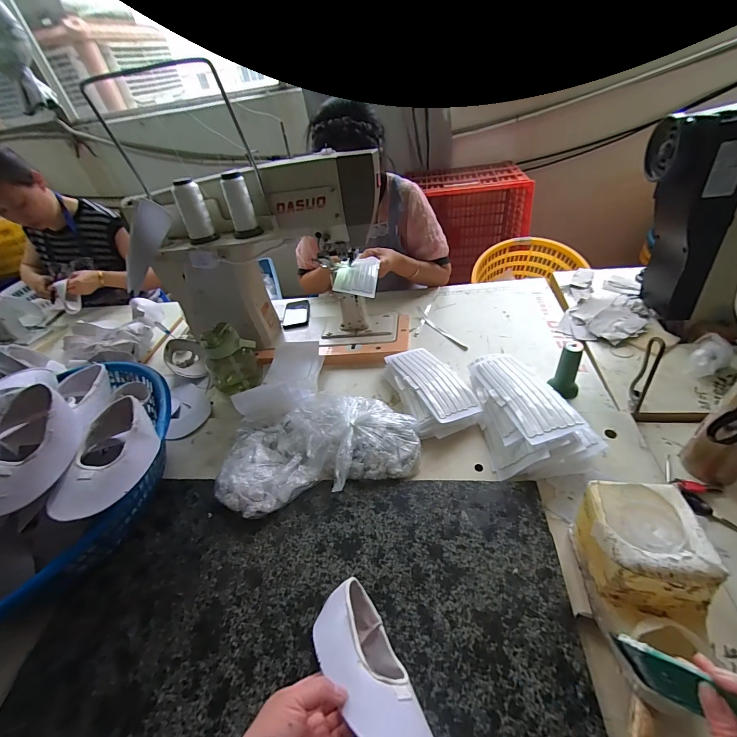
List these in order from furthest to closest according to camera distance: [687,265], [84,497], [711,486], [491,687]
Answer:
[687,265] → [711,486] → [84,497] → [491,687]

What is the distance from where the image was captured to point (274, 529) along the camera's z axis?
1.899ft

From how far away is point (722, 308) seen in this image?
2.406 ft

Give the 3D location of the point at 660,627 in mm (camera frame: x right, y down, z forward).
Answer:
(316, 280, 377)

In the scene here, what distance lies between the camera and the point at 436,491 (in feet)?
1.93

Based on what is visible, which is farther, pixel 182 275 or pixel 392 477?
pixel 182 275

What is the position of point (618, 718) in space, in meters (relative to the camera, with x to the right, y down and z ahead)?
(0.279, 0.389, 0.389)

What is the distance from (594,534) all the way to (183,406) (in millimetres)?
844

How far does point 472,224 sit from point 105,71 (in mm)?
2133

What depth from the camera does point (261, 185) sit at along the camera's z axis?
69.8 centimetres

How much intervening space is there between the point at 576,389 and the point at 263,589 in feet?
2.23

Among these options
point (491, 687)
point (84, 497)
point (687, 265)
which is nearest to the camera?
point (491, 687)

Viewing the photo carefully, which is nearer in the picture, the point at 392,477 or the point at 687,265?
the point at 392,477

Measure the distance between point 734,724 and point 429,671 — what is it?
28.2 cm

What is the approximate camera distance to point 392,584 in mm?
501

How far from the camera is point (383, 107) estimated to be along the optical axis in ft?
5.16

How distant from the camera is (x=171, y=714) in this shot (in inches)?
16.85

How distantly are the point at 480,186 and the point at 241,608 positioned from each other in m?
1.67

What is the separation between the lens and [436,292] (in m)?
1.06

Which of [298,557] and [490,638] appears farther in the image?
[298,557]

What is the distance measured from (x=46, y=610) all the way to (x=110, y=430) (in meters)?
0.26

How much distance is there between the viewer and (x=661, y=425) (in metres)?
0.66

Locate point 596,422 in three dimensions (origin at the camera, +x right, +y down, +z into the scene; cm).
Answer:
(43.3, 10.2, 66.2)
